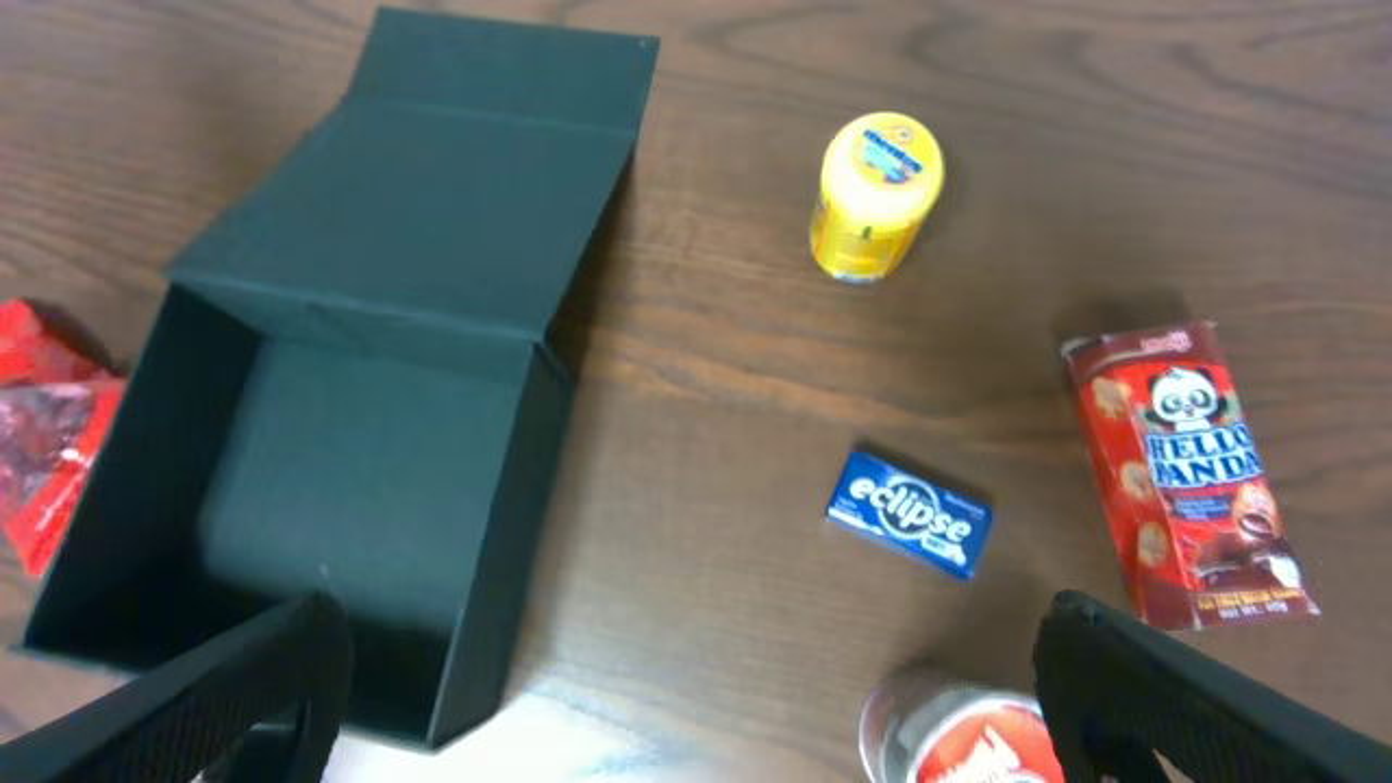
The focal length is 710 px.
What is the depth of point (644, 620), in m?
0.37
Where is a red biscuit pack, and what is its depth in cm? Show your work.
Position in the image: (1210, 568)
Edges: (1123, 333), (1231, 620)
Apparent size = √((1231 - 1123)² + (620 - 333)²) = 307 px
Actual size ≈ 13.9 cm
Depth = focal length × actual size / apparent size = 710 × 13.9 / 307 = 32.1 cm
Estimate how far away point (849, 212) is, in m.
0.34
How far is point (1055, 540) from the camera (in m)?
0.37
